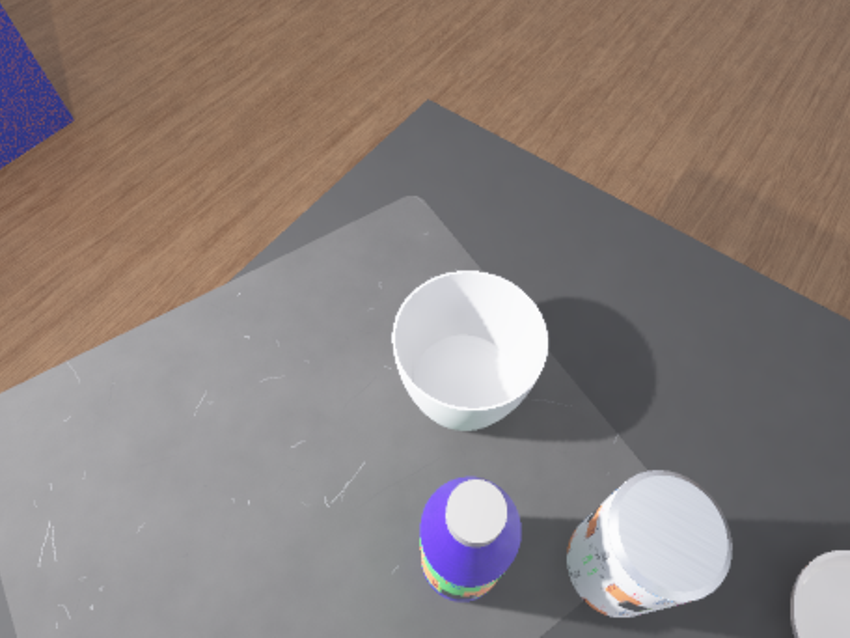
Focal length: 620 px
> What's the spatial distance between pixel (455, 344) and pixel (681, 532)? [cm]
roughly 23.4 centimetres
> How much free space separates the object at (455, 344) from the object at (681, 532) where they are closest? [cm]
roughly 8.2 centimetres
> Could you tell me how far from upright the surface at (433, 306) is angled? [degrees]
roughly 8°
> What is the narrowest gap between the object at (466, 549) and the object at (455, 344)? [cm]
roughly 4.8 centimetres
